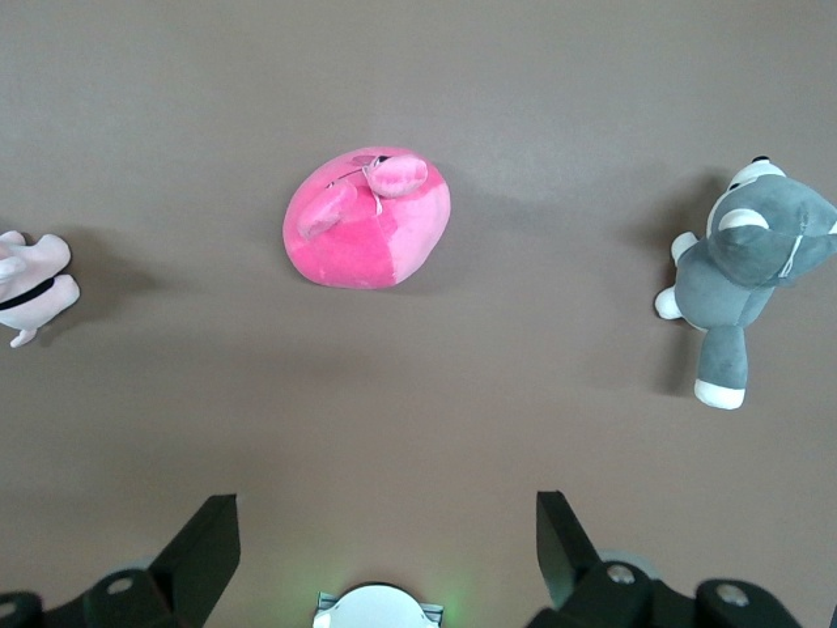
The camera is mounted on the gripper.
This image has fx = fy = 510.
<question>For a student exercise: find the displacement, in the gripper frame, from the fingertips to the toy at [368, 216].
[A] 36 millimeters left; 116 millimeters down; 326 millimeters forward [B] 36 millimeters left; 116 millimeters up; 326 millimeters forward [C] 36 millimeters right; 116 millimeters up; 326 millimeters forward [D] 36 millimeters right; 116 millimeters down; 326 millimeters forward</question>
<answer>B</answer>
